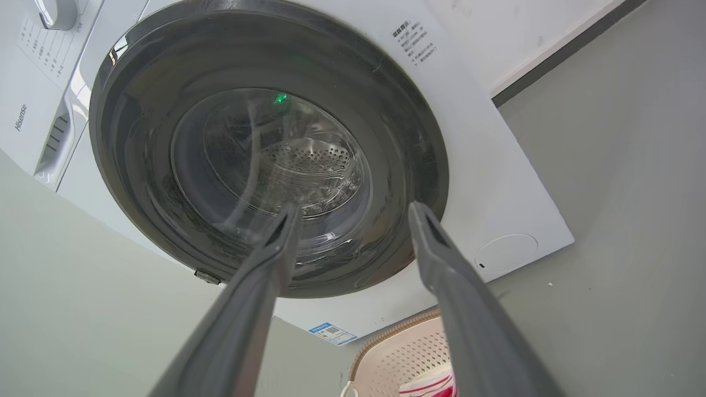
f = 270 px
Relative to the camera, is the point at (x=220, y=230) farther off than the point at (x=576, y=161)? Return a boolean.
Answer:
False
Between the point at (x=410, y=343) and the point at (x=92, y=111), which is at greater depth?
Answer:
The point at (x=410, y=343) lies farther out.
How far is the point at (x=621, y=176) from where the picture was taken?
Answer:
Somewhere near 0.548 m.
